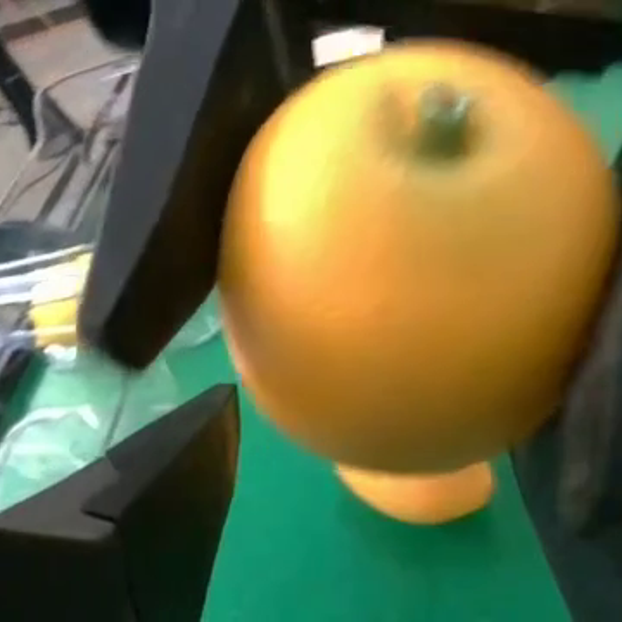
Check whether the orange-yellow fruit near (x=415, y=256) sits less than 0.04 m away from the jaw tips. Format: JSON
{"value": false}

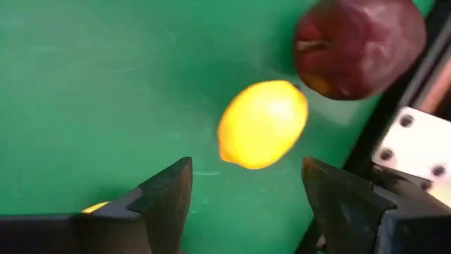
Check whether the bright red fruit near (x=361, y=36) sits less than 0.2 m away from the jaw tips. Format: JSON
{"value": true}

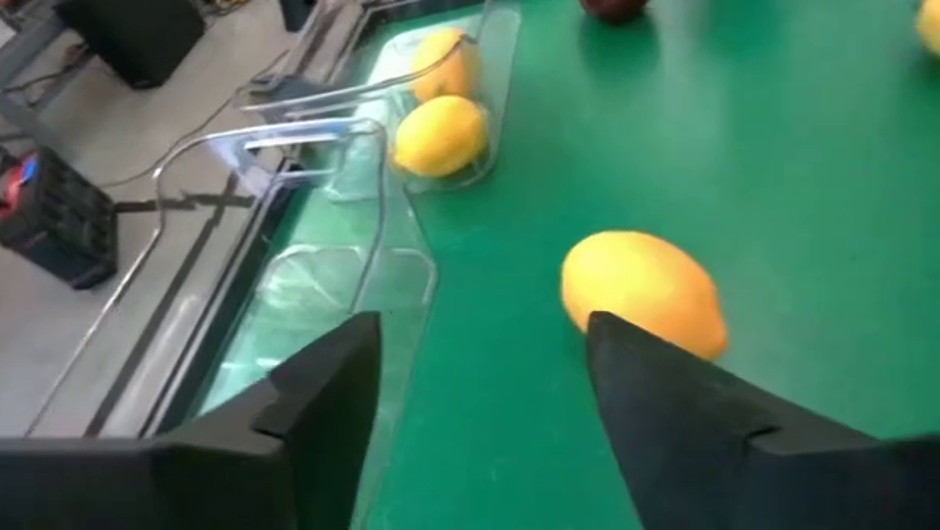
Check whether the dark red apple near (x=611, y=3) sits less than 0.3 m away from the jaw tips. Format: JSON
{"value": false}

